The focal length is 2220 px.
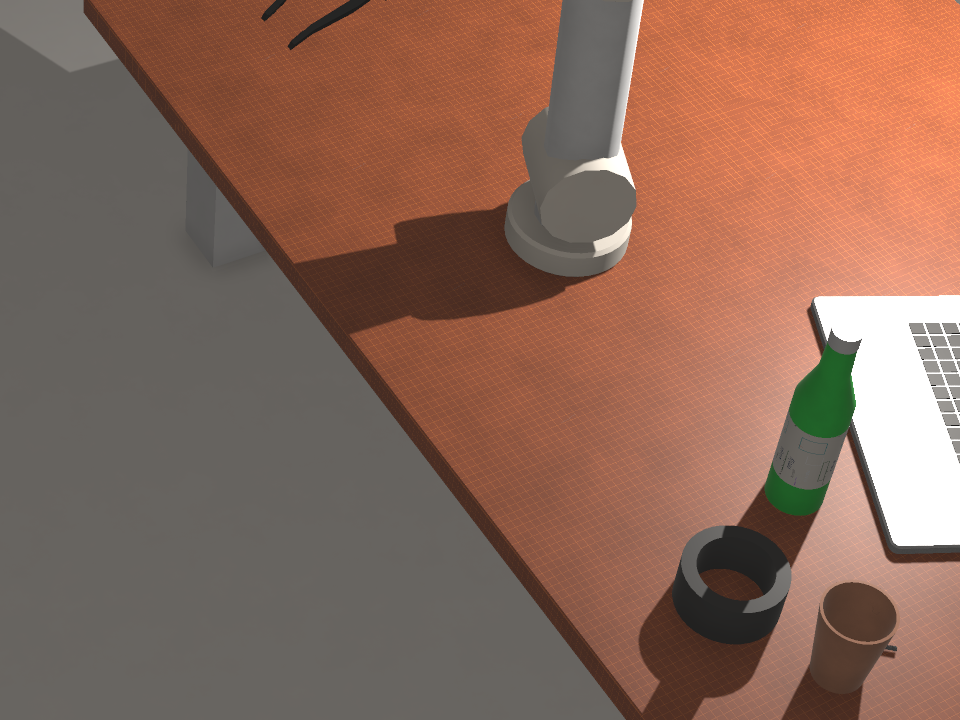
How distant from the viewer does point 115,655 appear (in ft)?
9.98

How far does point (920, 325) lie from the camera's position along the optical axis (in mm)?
2396

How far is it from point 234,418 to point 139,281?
0.33 metres

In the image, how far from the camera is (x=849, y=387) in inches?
82.53

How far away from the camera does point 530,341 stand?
2329 mm

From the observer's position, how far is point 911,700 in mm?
2058

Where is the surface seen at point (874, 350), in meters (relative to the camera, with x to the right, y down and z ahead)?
(0.419, -0.010, 2.362)

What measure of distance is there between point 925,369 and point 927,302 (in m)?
0.11

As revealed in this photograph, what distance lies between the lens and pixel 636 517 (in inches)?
85.65

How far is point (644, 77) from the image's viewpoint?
2664 mm

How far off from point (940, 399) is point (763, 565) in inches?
13.21

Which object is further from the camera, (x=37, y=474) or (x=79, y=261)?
(x=79, y=261)

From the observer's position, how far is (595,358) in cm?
232.2

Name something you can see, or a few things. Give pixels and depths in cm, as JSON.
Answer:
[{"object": "bottle", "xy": [816, 426], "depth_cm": 211.1}]

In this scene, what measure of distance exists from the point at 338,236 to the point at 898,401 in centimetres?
62.2

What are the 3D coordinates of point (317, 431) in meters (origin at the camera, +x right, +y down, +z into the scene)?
(-0.247, 0.108, 3.373)

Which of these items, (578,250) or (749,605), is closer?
(749,605)

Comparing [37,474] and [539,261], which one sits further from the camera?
[37,474]
